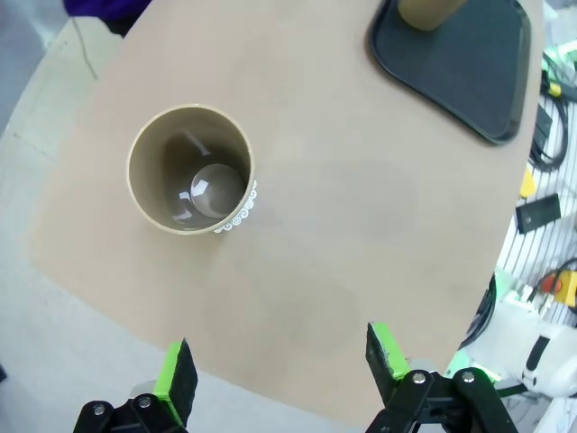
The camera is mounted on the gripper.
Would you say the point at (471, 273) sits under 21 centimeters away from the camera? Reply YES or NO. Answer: NO
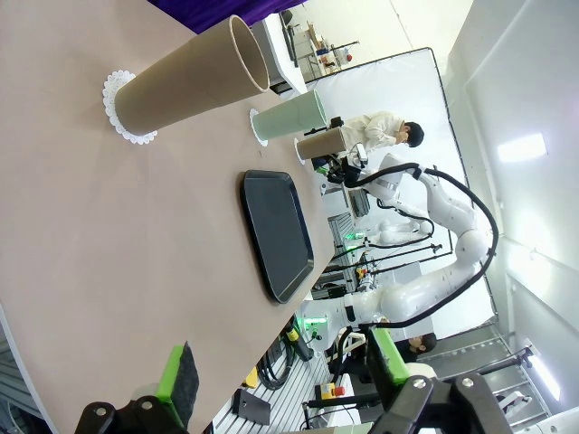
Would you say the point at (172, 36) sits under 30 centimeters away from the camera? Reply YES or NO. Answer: NO
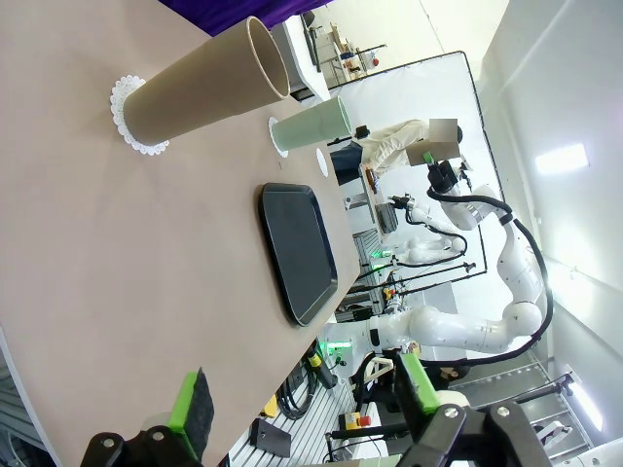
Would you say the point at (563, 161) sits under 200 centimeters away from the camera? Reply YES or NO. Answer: NO
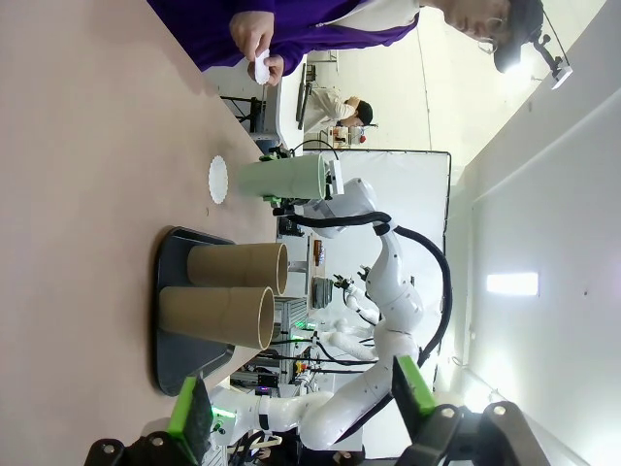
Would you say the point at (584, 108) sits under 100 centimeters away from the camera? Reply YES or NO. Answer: NO
